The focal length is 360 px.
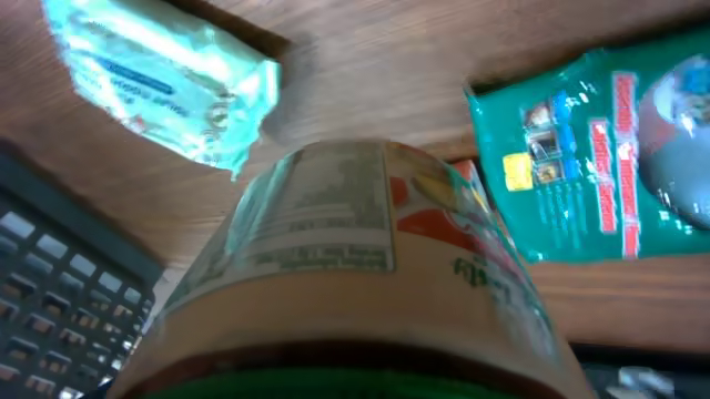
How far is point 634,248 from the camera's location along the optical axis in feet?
0.64

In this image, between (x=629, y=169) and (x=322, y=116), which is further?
(x=322, y=116)

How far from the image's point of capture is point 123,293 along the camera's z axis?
0.42 meters

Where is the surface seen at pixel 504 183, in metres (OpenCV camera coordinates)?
(0.082, -0.008, 0.193)

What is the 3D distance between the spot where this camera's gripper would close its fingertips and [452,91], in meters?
0.13

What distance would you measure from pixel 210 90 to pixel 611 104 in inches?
7.35

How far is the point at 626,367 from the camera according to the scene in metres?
0.34

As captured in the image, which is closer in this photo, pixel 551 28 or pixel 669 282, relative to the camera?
pixel 551 28

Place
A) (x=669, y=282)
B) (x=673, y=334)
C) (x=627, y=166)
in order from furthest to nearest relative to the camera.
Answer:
(x=673, y=334) → (x=669, y=282) → (x=627, y=166)

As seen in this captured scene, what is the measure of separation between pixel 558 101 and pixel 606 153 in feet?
0.12

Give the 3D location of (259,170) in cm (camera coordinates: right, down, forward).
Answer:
(-6.8, -2.1, 26.5)

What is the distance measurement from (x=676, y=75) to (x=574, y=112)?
0.04 m

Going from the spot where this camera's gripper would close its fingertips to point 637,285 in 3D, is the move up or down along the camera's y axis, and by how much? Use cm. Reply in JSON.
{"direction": "down", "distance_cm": 2.8}

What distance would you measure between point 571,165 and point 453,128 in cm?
6.0

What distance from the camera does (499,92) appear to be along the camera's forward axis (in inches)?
6.49

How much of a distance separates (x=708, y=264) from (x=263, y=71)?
11.29 inches

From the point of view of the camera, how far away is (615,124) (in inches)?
6.14

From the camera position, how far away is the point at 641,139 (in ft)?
0.51

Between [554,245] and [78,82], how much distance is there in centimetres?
28.0

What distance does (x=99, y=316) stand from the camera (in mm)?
394

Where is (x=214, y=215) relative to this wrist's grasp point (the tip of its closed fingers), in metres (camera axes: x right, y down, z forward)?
(-0.127, -0.019, 0.239)

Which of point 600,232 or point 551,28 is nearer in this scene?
point 551,28

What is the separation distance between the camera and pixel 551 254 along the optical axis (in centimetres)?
21.9

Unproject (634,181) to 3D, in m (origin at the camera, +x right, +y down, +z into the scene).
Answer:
(0.134, -0.008, 0.169)

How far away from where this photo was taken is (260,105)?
18.1 cm

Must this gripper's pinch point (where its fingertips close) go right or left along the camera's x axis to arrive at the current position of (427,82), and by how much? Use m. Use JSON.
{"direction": "right", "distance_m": 0.038}

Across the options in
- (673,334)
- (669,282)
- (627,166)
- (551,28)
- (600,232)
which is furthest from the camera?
(673,334)
